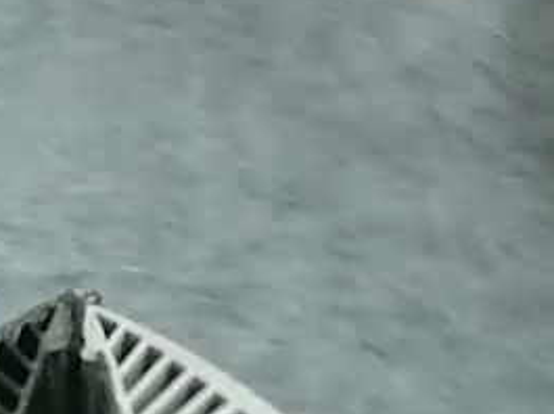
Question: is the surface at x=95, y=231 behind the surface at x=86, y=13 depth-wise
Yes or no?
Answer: No.

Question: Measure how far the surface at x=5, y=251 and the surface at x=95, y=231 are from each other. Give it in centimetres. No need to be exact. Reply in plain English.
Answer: Around 2 centimetres, point to point.

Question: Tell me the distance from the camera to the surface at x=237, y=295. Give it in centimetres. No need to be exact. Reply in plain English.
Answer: Depth: 22 centimetres.

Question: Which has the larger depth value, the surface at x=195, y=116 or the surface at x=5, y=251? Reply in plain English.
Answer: Farther: the surface at x=195, y=116

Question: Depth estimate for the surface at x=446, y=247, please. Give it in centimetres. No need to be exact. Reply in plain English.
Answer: About 24 centimetres.

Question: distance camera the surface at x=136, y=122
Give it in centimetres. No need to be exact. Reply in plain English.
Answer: Around 25 centimetres.

